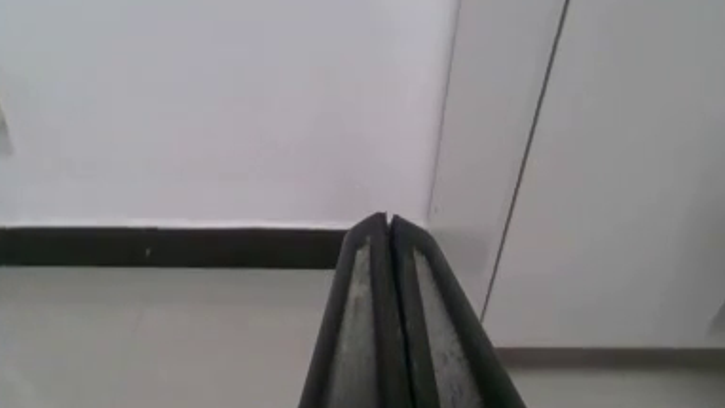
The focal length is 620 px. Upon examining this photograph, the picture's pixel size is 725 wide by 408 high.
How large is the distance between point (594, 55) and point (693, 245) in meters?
0.202

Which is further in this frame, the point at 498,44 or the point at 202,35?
the point at 202,35

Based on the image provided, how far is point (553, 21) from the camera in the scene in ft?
1.244

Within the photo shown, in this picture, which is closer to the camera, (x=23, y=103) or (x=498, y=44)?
(x=498, y=44)

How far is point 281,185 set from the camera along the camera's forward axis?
27.84 inches

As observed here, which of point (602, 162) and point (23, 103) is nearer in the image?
point (602, 162)

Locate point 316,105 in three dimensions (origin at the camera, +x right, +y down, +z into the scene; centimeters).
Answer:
(-4.9, -10.0, 65.5)

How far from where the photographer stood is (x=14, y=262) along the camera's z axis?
0.724m

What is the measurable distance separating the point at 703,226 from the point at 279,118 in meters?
0.402

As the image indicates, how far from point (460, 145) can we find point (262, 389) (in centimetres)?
31.8

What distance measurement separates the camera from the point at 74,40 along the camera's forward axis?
599 mm

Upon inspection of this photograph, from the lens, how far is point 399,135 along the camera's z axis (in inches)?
26.85

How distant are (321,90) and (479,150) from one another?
0.201 meters

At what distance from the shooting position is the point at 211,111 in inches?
25.57

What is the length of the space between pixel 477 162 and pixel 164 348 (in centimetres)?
39.1

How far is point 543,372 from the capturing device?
2.104 feet

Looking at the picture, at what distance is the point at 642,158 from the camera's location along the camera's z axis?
1.460ft

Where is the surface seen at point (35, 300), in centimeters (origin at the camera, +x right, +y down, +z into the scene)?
(-37.8, 11.1, 69.6)

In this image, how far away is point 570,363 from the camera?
0.647 m

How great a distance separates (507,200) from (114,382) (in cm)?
44.3

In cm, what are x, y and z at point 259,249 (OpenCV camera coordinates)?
(-12.5, 5.5, 74.3)
